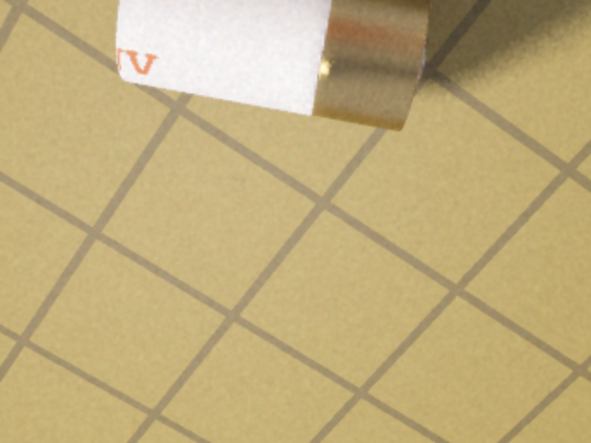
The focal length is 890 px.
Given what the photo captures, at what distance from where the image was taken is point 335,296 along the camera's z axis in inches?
7.69

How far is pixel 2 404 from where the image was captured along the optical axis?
0.713 feet

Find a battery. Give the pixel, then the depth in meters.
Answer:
(271, 32), 0.143 meters

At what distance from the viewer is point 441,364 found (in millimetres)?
201

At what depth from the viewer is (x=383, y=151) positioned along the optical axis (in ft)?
0.585

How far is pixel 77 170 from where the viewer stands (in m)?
0.186

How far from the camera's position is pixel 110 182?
0.187 metres

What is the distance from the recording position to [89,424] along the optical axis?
0.218 m

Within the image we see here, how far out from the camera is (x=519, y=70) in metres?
0.168
